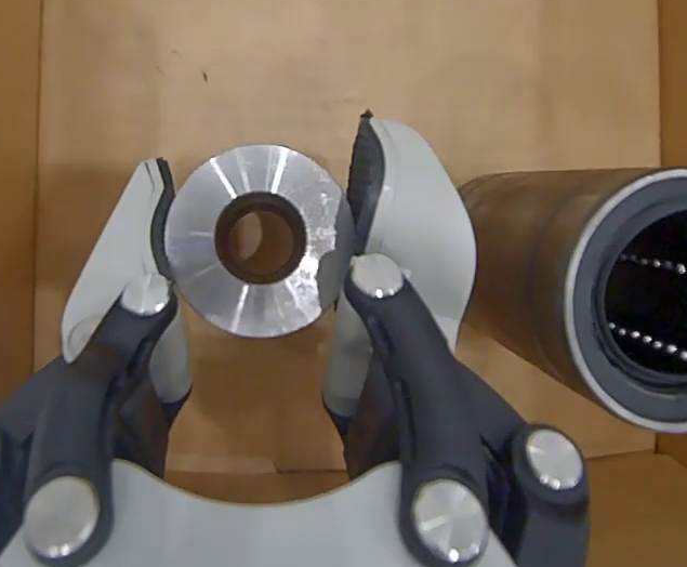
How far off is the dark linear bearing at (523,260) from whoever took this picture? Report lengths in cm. 11.9
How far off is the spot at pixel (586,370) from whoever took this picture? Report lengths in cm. 10.7
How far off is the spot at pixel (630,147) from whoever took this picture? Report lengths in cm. 17.7
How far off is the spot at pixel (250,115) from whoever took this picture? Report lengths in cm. 15.2
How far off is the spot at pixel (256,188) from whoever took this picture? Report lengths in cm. 10.8
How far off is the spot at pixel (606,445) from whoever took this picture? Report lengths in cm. 19.6
